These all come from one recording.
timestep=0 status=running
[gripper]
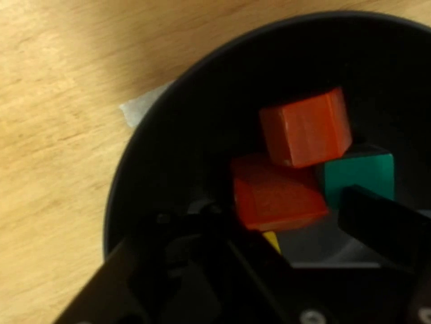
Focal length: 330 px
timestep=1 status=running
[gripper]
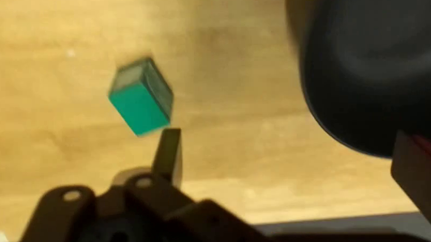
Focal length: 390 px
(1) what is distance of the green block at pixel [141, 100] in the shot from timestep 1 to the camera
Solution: 258 mm.
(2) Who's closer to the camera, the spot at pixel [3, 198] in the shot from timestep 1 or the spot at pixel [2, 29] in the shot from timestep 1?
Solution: The spot at pixel [2, 29] in the shot from timestep 1.
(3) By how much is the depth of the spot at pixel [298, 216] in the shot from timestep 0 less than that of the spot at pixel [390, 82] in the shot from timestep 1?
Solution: 146 mm.
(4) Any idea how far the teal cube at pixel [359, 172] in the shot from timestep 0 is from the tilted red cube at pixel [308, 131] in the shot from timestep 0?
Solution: 31 mm.
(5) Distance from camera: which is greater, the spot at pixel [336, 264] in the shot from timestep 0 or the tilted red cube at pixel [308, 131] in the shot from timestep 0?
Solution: The spot at pixel [336, 264] in the shot from timestep 0.
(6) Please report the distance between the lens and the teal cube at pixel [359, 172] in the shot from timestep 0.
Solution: 139 mm.
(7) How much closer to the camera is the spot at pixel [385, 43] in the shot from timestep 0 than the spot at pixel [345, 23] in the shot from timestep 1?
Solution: 144 mm.
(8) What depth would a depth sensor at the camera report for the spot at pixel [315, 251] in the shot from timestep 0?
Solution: 189 mm.
